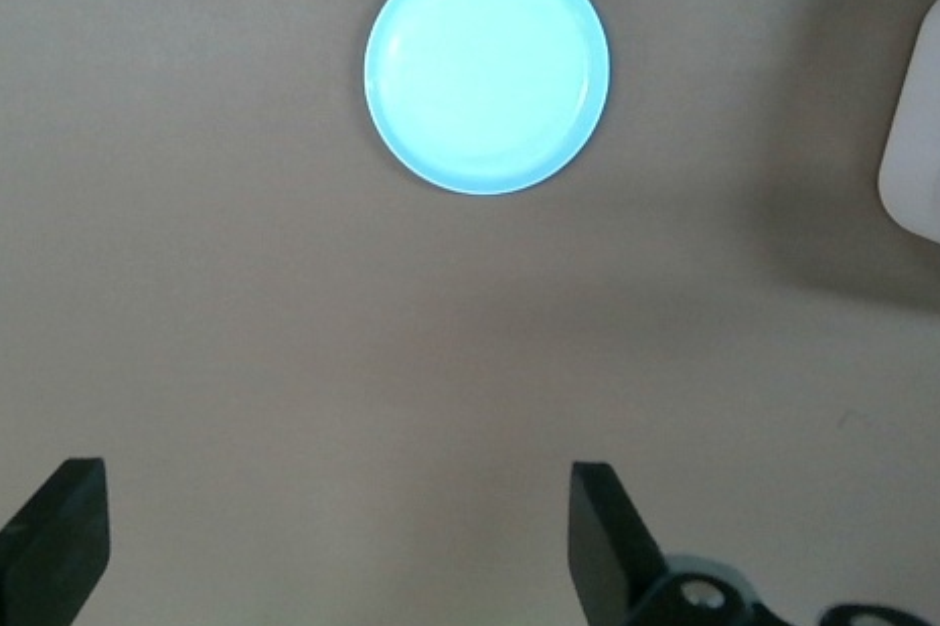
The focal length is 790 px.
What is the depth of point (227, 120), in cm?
63.0
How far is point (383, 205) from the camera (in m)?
0.634
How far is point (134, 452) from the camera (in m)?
0.679
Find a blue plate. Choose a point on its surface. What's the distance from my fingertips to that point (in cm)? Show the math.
Where the fingertips would meet: at (338, 506), depth ≈ 16.4 cm
Blue plate: at (487, 67), depth ≈ 60.8 cm
Ahead = object depth - fingertip depth = 60.8 - 16.4 = 44.4 cm
Right of the fingertips ≈ 8.8 cm
Down from the fingertips ≈ -17.2 cm
Distance = √(ahead² + right² + down²) = √(44.4² + 8.8² + (-17.2)²) = 48.4 cm
